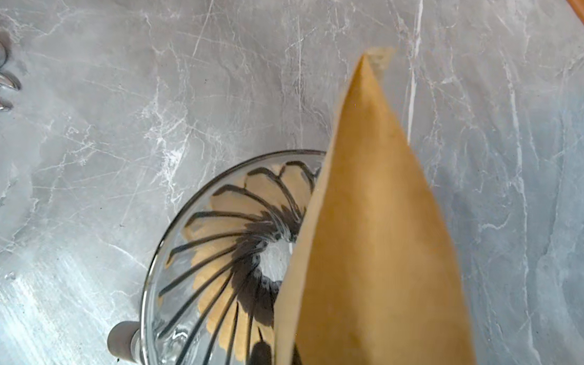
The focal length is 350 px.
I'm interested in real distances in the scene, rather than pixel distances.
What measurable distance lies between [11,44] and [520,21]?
51.5 centimetres

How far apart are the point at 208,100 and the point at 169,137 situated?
0.047 metres

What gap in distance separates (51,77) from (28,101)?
26 mm

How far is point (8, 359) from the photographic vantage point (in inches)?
10.37

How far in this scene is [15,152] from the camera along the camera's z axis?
10.86 inches

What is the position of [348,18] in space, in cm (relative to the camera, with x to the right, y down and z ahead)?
(5.7, -15.8, 35.5)

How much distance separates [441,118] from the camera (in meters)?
0.366

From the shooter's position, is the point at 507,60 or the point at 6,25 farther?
the point at 507,60

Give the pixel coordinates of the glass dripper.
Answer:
(203, 288)

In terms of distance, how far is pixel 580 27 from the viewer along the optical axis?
0.424m

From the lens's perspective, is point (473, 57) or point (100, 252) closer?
point (100, 252)

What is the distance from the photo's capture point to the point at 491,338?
1.157ft

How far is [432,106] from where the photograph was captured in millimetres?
366

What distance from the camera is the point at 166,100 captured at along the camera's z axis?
0.306m

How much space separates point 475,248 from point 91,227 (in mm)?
350

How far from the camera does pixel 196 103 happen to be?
0.312 metres

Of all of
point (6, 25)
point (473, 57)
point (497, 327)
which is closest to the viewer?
point (6, 25)

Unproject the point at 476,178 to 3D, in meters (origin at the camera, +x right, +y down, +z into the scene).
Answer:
(0.187, -0.005, 0.368)
